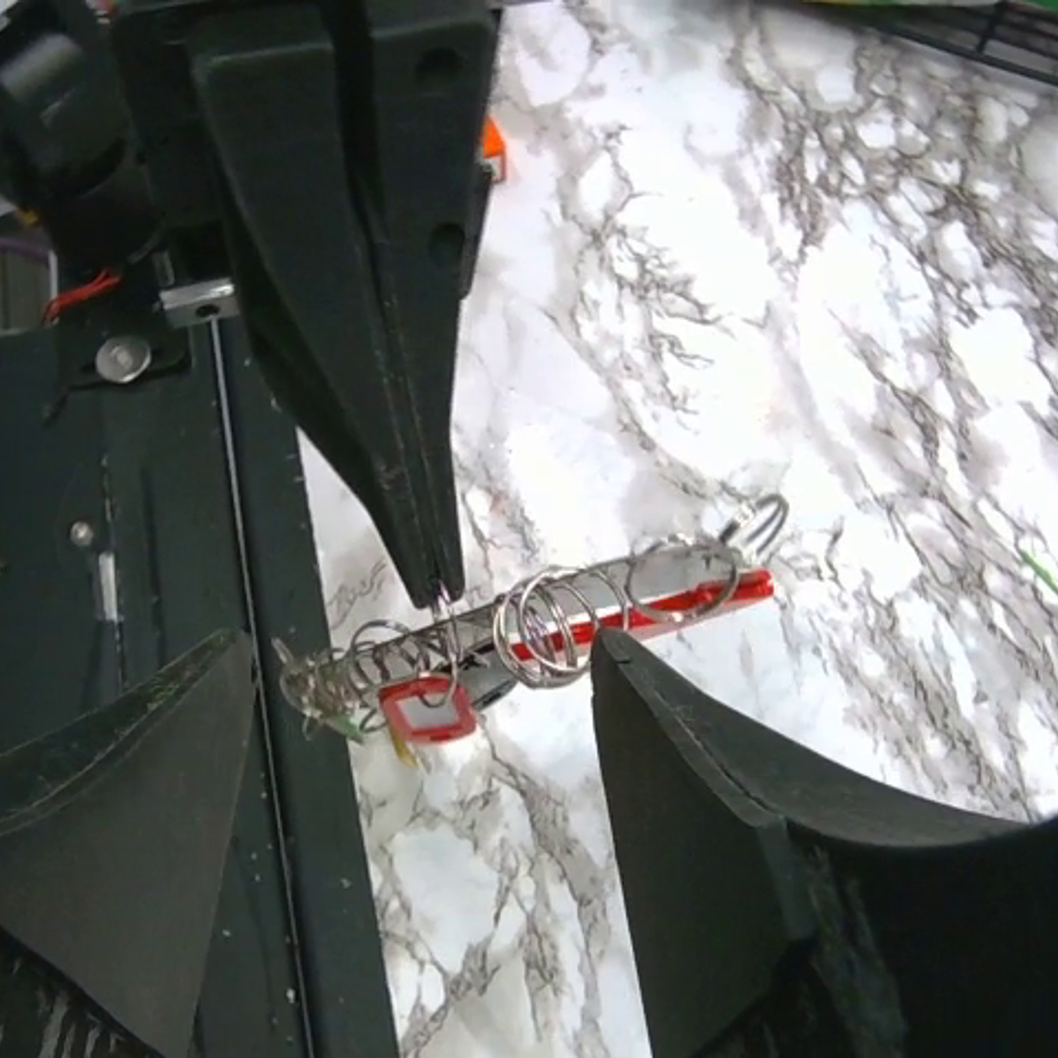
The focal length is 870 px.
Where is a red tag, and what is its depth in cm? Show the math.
Location: (419, 710)
Opposite edges: (388, 720), (467, 700)
Apparent size = √((467 - 388)² + (720 - 700)²) = 81 px
Physical size ≈ 2.1 cm
Depth = focal length × physical size / apparent size = 870 × 2.1 / 81 = 22.6 cm
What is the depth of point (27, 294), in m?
0.497
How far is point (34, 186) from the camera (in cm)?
42.4
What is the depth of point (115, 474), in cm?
44.5
